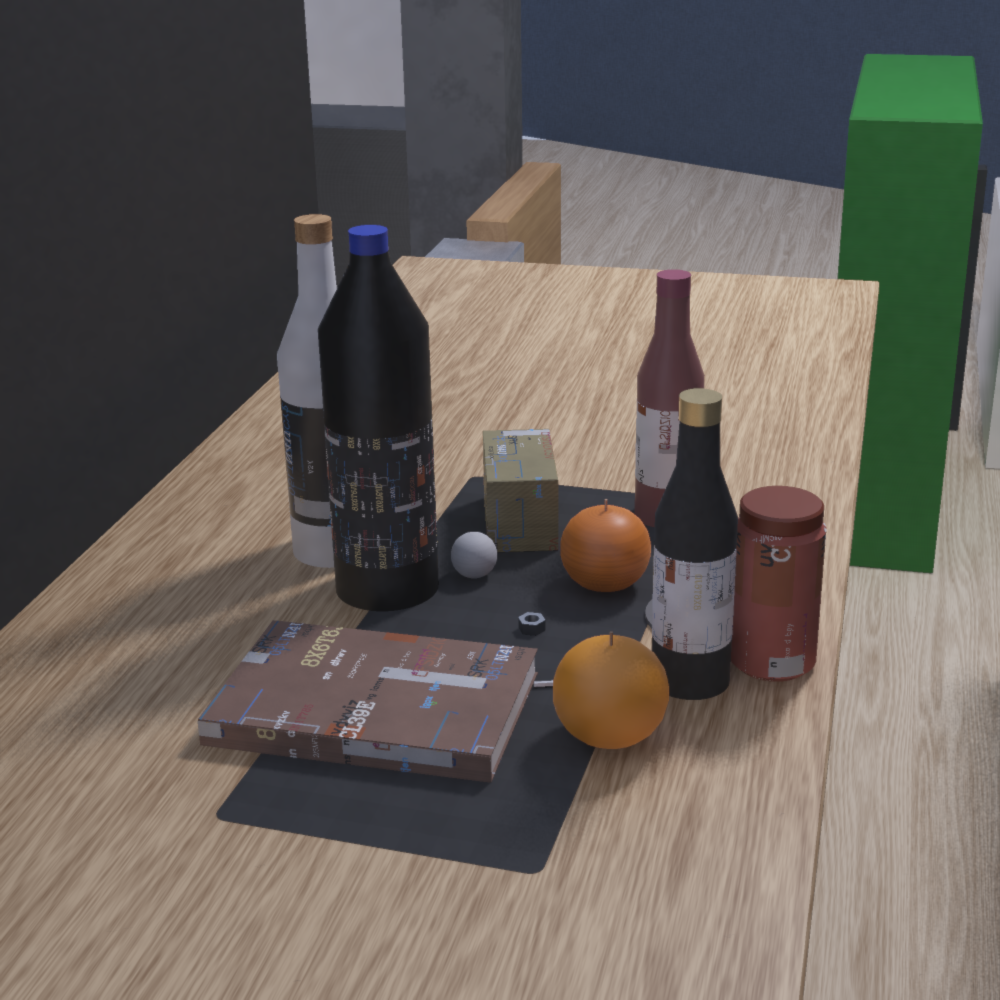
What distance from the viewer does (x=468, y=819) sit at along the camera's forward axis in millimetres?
1045

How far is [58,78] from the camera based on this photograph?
5.072 feet

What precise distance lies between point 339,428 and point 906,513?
1.564 meters

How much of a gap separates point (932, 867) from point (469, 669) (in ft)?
3.251

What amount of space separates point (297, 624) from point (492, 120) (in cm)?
184.5

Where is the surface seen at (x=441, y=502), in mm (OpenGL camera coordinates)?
(-56, -2, -1498)

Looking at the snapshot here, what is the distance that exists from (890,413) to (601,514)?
4.415 ft

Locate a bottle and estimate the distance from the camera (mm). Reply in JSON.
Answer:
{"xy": [662, 390], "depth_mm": 1382}

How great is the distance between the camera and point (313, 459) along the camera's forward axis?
1337mm

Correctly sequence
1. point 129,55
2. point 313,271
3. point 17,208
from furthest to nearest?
point 129,55 > point 17,208 > point 313,271

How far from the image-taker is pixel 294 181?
2174 mm

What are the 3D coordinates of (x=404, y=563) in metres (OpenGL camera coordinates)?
(-0.078, -0.052, -1.291)

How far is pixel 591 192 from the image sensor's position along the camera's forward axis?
5.017m

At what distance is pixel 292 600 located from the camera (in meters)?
1.326

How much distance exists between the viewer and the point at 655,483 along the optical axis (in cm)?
142.1

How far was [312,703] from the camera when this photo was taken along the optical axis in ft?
3.733

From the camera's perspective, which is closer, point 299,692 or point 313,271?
point 299,692

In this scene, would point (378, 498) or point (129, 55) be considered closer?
point (378, 498)
